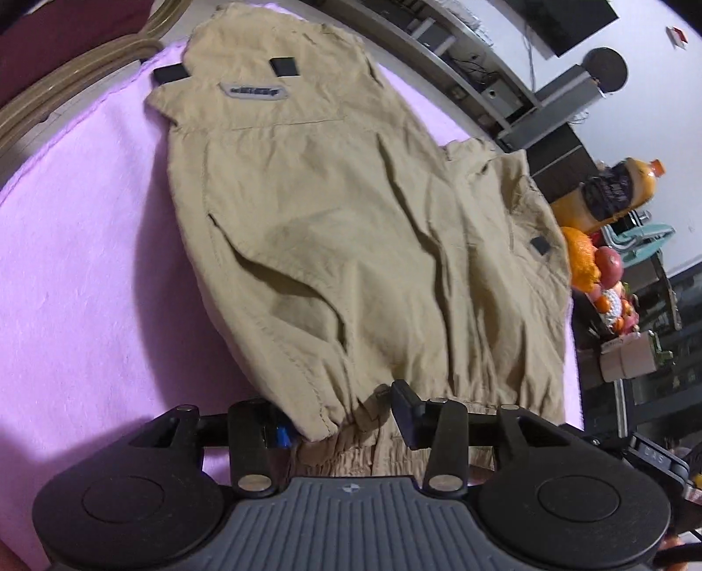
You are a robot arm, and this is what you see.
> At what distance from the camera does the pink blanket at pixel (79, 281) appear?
around 11.0 cm
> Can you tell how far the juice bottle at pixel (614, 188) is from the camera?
around 38.7 cm
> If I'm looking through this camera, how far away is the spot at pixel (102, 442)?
around 9.7 cm
